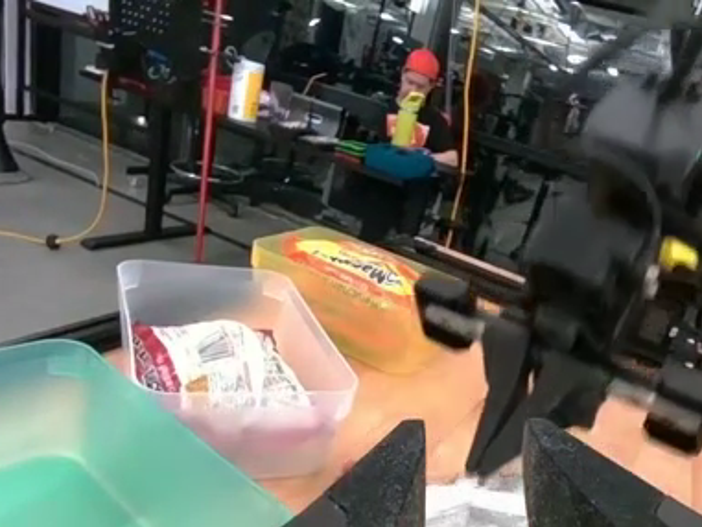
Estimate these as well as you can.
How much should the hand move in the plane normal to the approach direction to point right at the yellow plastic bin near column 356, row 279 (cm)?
left: 6.4, down: 7.4

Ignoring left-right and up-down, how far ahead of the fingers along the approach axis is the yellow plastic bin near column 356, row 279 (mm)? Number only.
409

